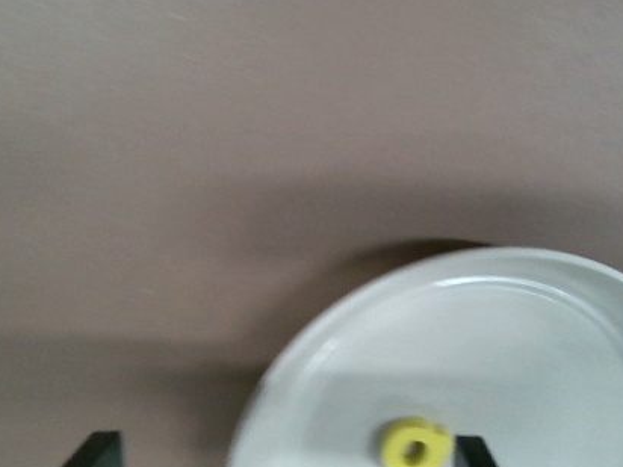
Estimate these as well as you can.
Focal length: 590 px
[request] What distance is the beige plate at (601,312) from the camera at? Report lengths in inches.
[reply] about 8.8 inches
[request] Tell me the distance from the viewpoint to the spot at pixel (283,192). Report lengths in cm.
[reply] about 21.6 centimetres
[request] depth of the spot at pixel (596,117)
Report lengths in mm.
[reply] about 218 millimetres
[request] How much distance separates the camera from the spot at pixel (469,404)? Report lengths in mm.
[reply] about 237 millimetres
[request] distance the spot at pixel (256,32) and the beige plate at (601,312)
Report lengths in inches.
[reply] about 6.6 inches
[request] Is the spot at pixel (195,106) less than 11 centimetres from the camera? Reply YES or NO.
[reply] NO
